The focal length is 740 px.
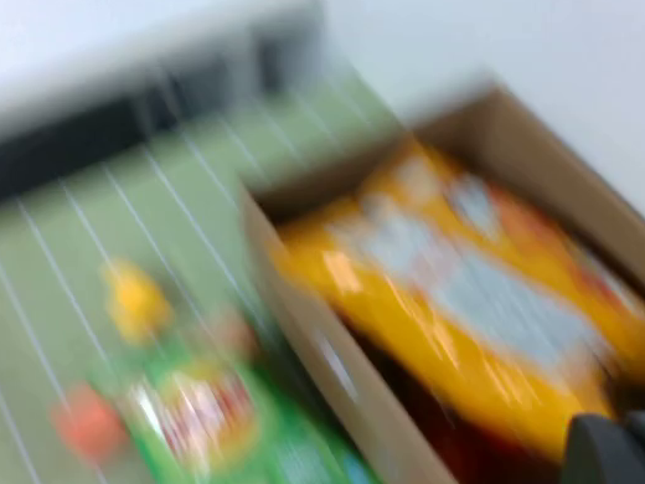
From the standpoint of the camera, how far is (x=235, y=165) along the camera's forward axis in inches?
25.52

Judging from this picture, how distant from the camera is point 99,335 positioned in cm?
55.9

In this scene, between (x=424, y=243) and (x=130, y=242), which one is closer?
(x=424, y=243)

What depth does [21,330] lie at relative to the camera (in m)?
0.561

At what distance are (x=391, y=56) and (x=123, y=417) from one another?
413 mm

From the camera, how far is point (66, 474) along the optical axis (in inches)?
20.20

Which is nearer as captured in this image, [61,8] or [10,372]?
[10,372]

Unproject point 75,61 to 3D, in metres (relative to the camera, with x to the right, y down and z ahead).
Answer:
(-0.236, -0.172, 0.717)

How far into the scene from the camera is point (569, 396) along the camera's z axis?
16.28 inches

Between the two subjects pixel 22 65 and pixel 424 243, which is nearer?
pixel 424 243

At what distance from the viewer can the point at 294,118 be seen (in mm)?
679

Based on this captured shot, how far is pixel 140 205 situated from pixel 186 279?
3.36 inches

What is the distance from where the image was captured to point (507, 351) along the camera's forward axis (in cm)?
42.6

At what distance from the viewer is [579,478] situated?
10.7 cm

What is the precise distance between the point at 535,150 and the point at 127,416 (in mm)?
353

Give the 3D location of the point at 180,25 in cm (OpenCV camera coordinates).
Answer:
(-14.1, -21.4, 74.6)

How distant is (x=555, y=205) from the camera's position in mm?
574

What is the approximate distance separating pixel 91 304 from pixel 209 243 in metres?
0.102

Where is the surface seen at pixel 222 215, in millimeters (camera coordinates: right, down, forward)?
(-83, -22, 619)

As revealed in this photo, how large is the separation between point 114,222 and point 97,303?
0.075 metres

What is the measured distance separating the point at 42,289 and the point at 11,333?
0.133ft
